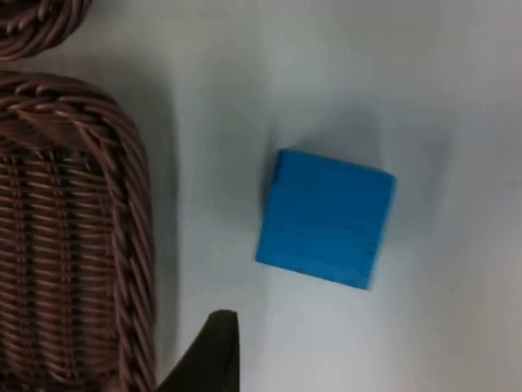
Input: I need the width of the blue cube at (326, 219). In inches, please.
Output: Around 2.0 inches.
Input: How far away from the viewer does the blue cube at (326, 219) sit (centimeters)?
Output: Around 20.8 centimeters.
